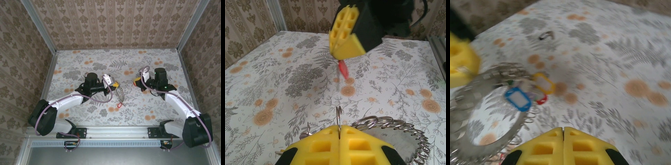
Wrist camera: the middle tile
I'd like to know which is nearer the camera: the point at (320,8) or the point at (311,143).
That's the point at (311,143).
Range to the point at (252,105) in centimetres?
Estimated at 35.0 centimeters.
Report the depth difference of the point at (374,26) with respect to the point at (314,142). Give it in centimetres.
The gap is 9.2 centimeters.
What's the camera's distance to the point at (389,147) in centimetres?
That's 6.3 centimeters.
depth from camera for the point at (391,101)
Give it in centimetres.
It's roughly 33.5 centimeters from the lens.
